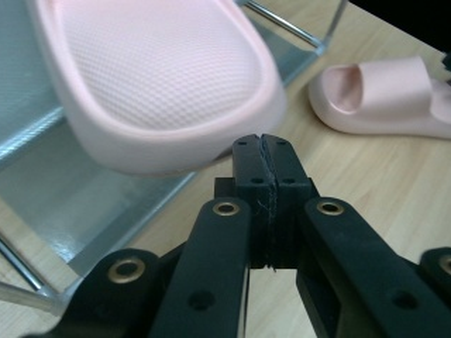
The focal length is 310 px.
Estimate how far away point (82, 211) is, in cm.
30.7
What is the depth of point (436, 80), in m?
0.44
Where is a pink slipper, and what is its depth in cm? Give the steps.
Pixel: (371, 97)
Opposite edges: (398, 132), (402, 59)
Apparent span = √((402 − 398)² + (132 − 59)²) = 73 px
Real span ≈ 9.1 cm
Depth = focal length × real span / apparent span = 310 × 9.1 / 73 = 38.6 cm
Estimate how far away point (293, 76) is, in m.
0.44
